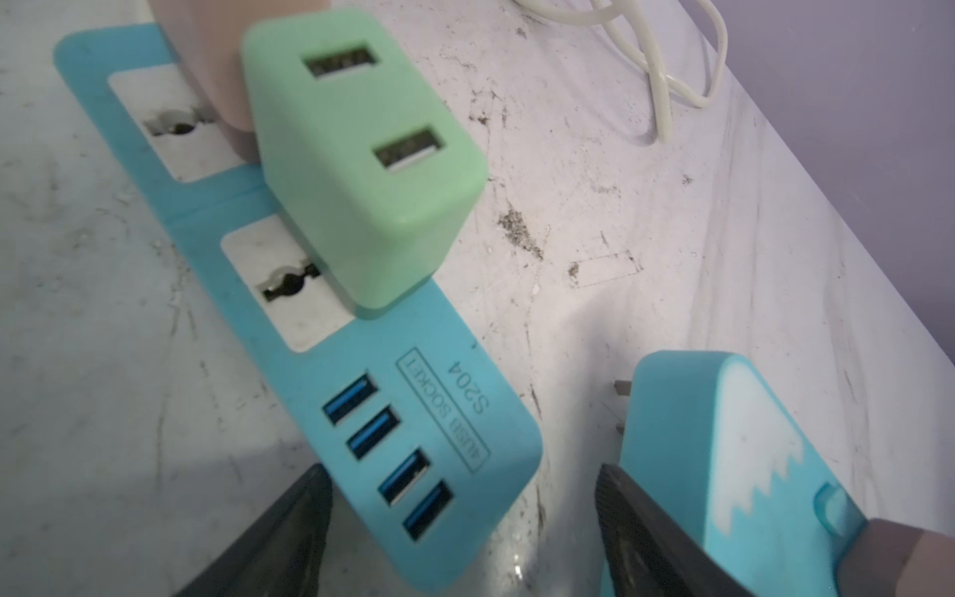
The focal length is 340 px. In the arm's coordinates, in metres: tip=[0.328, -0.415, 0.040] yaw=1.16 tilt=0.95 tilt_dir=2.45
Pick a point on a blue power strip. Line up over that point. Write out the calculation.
Blue power strip: pixel (413, 362)
Spot straight below the gripper: (467, 488)
Gap right in the image ≈ -0.019 m
Gap up in the image ≈ 0.029 m
Image right, in the arm's axes = (cos(yaw), sin(yaw)) = (cos(1.16), sin(1.16)) = (0.399, 0.917)
Image up, in the arm's axes = (-sin(yaw), cos(yaw)) = (-0.917, 0.399)
Move = gap right × image right + gap up × image up = -0.019 × (0.399, 0.917) + 0.029 × (-0.917, 0.399) = (-0.034, -0.006) m
New position = tip + move = (0.328, -0.415) + (-0.034, -0.006) = (0.294, -0.421) m
Length of the move = √((-0.034)² + (-0.006)²) = 0.035 m
Lined up before moving (within 0.02 m)? 0.035 ≥ 0.02, so no
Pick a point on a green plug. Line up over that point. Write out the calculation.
Green plug: pixel (362, 170)
Spot straight below the gripper: (467, 488)
Gap right in the image ≈ -0.038 m
Gap up in the image ≈ 0.048 m
Image right, in the arm's axes = (cos(yaw), sin(yaw)) = (cos(1.16), sin(1.16)) = (0.399, 0.917)
Image up, in the arm's axes = (-sin(yaw), cos(yaw)) = (-0.917, 0.399)
Move = gap right × image right + gap up × image up = -0.038 × (0.399, 0.917) + 0.048 × (-0.917, 0.399) = (-0.059, -0.016) m
New position = tip + move = (0.328, -0.415) + (-0.059, -0.016) = (0.269, -0.431) m
Length of the move = √((-0.059)² + (-0.016)²) = 0.061 m
Lined up before moving (within 0.02 m)? 0.061 ≥ 0.02, so no
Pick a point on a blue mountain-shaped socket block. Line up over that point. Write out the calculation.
Blue mountain-shaped socket block: pixel (698, 439)
Spot straight below the gripper: (467, 488)
Gap right in the image ≈ 0.065 m
Gap up in the image ≈ 0.011 m
Image right, in the arm's axes = (cos(yaw), sin(yaw)) = (cos(1.16), sin(1.16)) = (0.399, 0.917)
Image up, in the arm's axes = (-sin(yaw), cos(yaw)) = (-0.917, 0.399)
Move = gap right × image right + gap up × image up = 0.065 × (0.399, 0.917) + 0.011 × (-0.917, 0.399) = (0.016, 0.064) m
New position = tip + move = (0.328, -0.415) + (0.016, 0.064) = (0.344, -0.351) m
Length of the move = √(0.016² + 0.064²) = 0.066 m
Lined up before moving (within 0.02 m)? 0.066 ≥ 0.02, so no
